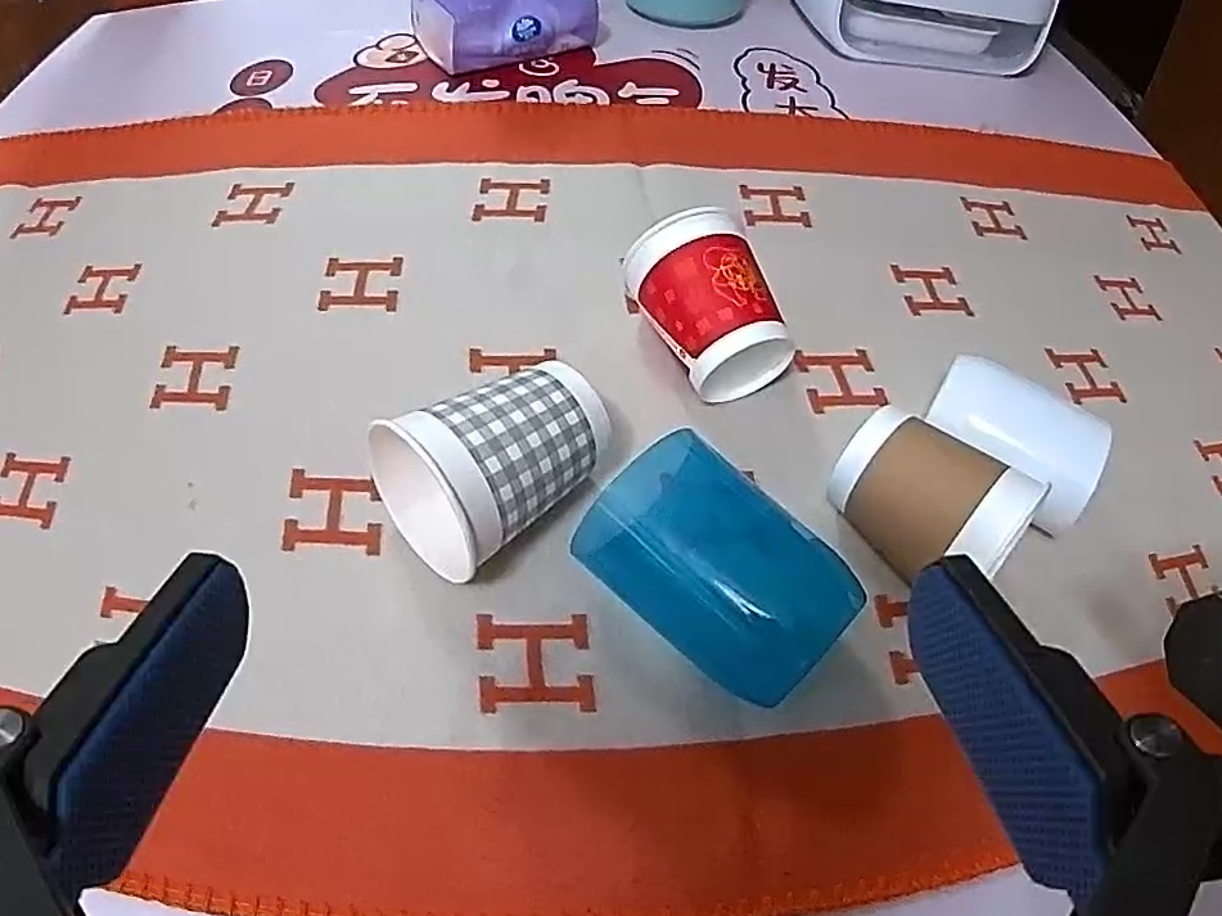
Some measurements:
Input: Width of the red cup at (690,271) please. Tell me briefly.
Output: Around 5.8 cm, I'd say.
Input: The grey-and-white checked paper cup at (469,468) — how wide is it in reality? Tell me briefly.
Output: 5.9 cm
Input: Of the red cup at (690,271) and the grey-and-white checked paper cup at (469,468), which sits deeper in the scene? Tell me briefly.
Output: That's the red cup.
